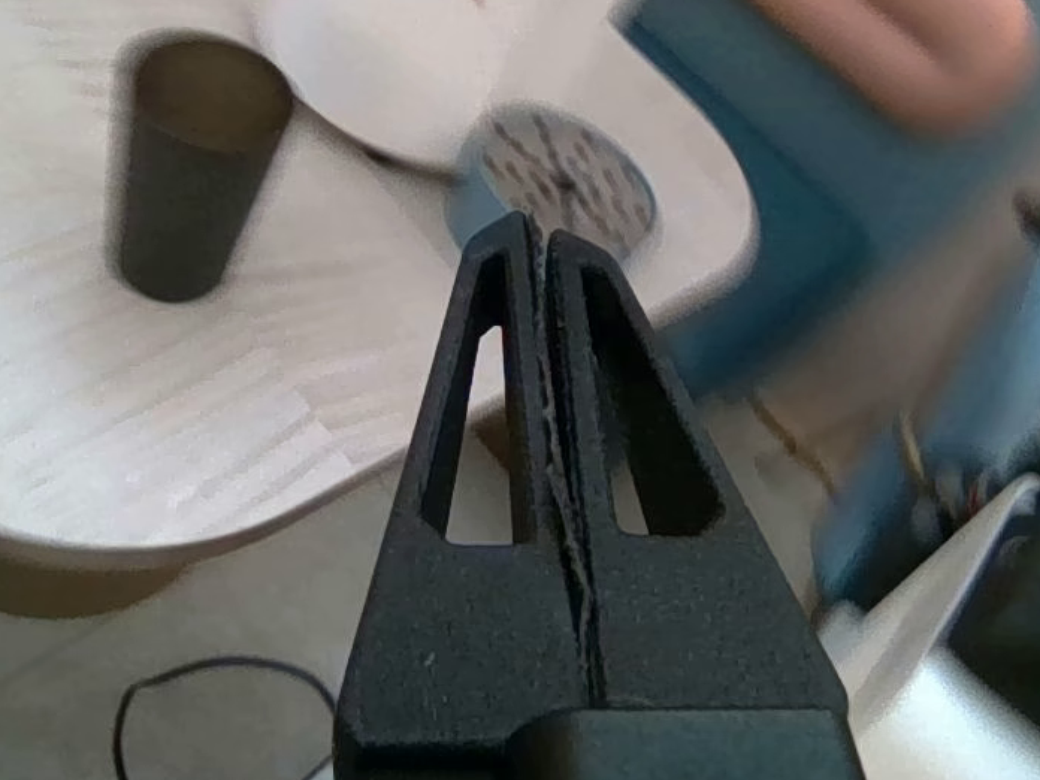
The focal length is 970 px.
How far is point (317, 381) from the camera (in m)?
0.493
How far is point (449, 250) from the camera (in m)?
0.591
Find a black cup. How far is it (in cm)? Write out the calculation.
Position in the image: (183, 215)
Edge pixels: (124, 281), (226, 39)
Span in pixels = √((226 - 124)² + (281 - 39)²) = 263 px
Physical span ≈ 12.9 cm
Depth = focal length × physical span / span in pixels = 970 × 12.9 / 263 = 47.6 cm
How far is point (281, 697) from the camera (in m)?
1.130
